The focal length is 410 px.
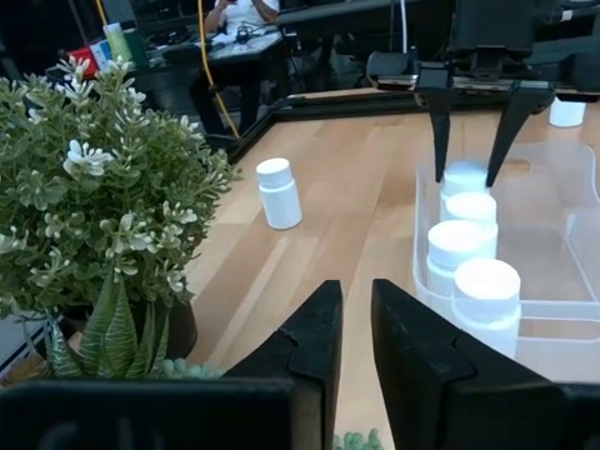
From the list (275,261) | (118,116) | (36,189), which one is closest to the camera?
(36,189)

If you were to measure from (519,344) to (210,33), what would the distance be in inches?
103.96

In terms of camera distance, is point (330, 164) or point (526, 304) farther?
point (330, 164)

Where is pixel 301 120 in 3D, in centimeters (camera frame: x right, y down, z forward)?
(0.4, -20.1, 78.2)

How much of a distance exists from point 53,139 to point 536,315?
0.931ft

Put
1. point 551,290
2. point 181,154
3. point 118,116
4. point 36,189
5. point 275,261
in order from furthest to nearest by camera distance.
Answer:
point 275,261 > point 551,290 > point 181,154 > point 118,116 > point 36,189

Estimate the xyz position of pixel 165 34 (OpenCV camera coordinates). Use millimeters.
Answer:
(-885, -1256, 2688)

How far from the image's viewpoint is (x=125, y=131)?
227 mm

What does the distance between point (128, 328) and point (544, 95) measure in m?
0.33

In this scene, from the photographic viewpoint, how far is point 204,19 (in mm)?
2377

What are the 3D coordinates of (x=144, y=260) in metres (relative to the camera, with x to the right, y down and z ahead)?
(-0.084, 0.019, 0.220)

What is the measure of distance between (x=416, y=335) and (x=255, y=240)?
0.39 m

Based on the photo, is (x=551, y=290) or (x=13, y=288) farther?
(x=551, y=290)

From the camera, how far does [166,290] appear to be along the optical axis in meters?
0.23

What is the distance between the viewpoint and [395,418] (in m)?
0.08

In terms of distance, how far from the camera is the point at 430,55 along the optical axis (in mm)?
987

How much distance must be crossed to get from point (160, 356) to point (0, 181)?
0.12 metres

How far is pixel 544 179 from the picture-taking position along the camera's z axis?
36.0 cm

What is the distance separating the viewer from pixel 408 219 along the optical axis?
437 mm

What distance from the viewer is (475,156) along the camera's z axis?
52.6 centimetres

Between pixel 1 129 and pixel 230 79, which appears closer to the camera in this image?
pixel 1 129

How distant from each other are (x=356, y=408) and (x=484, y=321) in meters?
0.10

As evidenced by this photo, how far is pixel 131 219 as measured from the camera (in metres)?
0.21
